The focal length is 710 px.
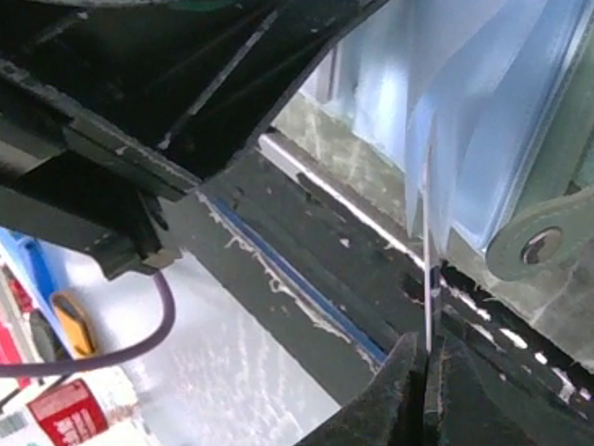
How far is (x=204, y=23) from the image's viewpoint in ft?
0.55

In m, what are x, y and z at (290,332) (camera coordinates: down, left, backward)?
(0.053, 0.002, -0.350)

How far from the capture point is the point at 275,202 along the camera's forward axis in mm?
322

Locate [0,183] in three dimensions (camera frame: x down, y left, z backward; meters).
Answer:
(-0.007, 0.054, -0.148)

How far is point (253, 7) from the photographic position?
0.17 meters

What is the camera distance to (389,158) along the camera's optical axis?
0.23 m

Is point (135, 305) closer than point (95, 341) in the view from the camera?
Yes

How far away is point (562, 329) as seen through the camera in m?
0.19

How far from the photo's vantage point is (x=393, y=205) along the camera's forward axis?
0.24m

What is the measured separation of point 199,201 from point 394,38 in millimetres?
201

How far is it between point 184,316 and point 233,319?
9.6 centimetres

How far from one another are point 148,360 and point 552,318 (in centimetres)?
50.9

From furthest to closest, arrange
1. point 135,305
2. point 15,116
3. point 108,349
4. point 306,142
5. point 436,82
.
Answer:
point 108,349, point 135,305, point 306,142, point 436,82, point 15,116

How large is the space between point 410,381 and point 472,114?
94 millimetres

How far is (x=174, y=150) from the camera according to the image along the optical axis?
18.2 centimetres

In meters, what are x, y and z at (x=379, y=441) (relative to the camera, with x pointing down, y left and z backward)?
(0.026, -0.010, -0.084)

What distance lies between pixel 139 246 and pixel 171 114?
0.03m

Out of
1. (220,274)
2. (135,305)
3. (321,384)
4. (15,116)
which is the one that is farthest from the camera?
(135,305)

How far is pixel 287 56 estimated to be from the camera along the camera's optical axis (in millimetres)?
188

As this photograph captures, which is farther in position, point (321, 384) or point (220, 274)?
point (220, 274)

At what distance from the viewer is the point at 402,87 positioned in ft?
0.68

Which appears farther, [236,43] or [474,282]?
[474,282]
